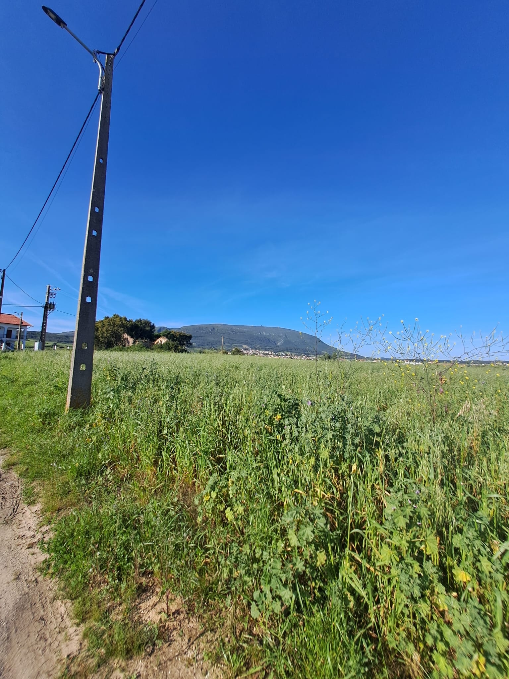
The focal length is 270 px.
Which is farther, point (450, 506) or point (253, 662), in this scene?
point (450, 506)

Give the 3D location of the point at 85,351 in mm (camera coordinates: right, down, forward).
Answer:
(-3198, 222, 5023)

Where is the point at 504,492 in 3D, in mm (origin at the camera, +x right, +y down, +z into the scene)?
(1985, 1217, 2109)

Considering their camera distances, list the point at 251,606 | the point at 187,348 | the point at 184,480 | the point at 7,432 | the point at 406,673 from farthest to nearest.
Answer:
the point at 187,348, the point at 7,432, the point at 184,480, the point at 251,606, the point at 406,673

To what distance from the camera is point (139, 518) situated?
2.44 m

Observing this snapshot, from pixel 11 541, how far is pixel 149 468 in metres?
1.26

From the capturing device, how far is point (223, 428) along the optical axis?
3.57 metres

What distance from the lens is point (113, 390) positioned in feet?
16.9

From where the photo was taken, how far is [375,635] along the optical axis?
1546 millimetres

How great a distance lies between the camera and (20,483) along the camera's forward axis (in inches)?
131

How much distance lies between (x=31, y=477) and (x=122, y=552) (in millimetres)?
2177

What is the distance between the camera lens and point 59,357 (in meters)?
13.5

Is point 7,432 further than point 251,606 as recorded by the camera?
Yes

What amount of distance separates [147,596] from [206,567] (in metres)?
0.43

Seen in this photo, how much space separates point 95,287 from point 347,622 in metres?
5.76

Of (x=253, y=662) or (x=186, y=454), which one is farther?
(x=186, y=454)

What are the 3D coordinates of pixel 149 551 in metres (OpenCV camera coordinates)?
(-0.84, 1.70, 2.13)

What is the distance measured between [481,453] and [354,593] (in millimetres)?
1977

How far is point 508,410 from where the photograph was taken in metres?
3.70

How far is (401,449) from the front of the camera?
2.49m

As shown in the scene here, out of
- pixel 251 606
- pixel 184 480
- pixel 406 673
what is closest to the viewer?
pixel 406 673

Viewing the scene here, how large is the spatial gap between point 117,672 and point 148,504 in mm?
1125

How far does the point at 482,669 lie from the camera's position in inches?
44.8
